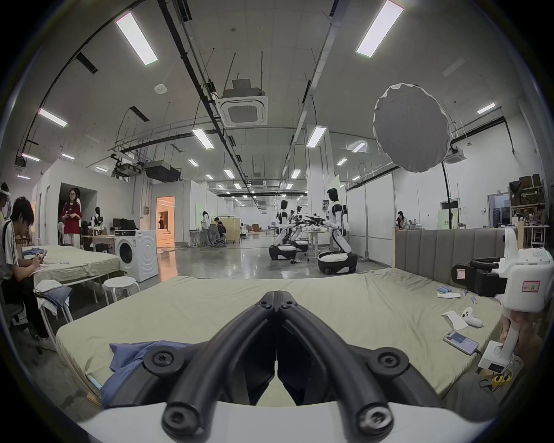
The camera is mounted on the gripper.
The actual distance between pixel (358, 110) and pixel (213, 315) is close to 7.1 m.
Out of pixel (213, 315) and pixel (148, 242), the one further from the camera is pixel (148, 242).
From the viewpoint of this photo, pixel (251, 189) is 8.6 m away.
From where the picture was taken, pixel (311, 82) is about 2.9 m away.
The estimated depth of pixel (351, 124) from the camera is 5.9 m.
